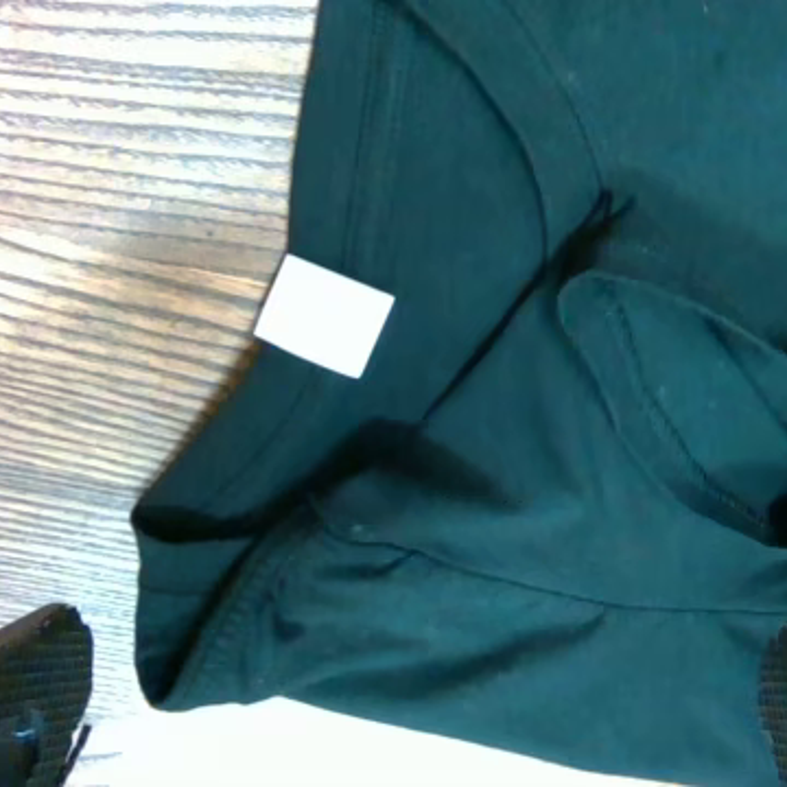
distance from the black fabric @ <488, 545> to the white label @ <324, 313>?
[A] 0.027 meters
[B] 0.062 meters
[C] 0.041 meters
[D] 0.094 meters
[D] 0.094 meters

Does the white label @ <324, 313> measure wider than 0.02 meters across?
[A] Yes
[B] No
[A] Yes

Looking at this photo, what's the depth of the white label @ <324, 313>?
[A] 0.340 meters
[B] 0.535 meters
[C] 0.843 meters
[D] 0.216 meters
[D] 0.216 meters

